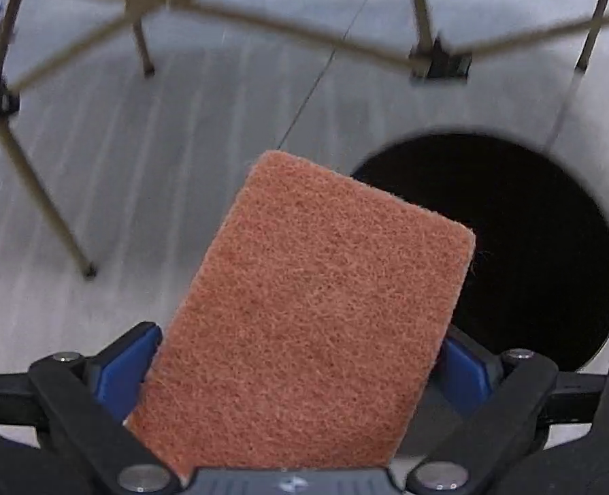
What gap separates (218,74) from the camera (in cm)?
86.8

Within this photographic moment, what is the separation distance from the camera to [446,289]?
0.128m

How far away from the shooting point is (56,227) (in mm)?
554

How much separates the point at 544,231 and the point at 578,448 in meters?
0.384

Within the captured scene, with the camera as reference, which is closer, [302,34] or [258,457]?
[258,457]

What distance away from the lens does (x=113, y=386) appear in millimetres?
108

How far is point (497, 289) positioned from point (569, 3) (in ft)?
2.911

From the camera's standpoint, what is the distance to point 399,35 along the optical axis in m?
0.910

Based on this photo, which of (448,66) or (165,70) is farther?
(165,70)

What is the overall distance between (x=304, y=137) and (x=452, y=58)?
1.369ft

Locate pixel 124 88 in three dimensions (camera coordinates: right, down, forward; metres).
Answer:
(-0.331, -0.287, 0.862)

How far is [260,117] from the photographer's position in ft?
2.622

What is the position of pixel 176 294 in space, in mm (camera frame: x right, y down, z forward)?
(-163, 61, 637)

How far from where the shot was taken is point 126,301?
63.4cm

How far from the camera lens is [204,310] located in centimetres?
12.8

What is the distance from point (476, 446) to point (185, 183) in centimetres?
70.6

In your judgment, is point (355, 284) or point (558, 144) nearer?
point (355, 284)

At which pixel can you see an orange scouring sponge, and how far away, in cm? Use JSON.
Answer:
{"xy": [312, 336], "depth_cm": 12.5}
